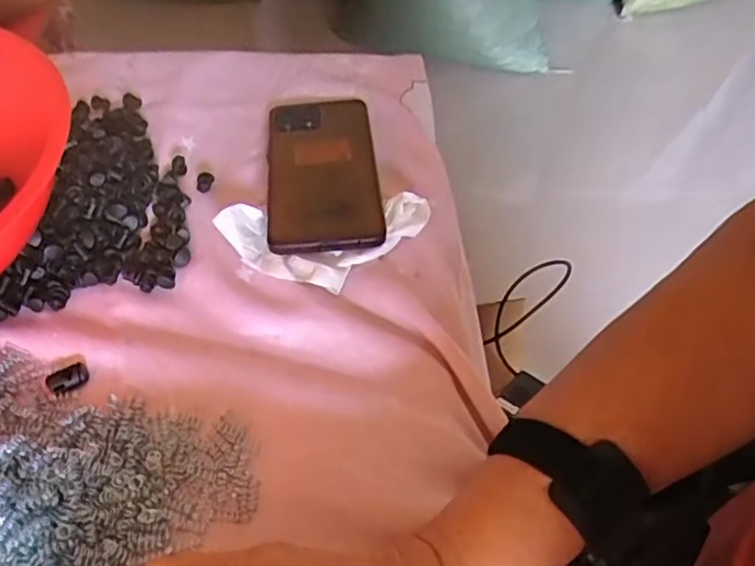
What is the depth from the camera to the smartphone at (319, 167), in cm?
44.2
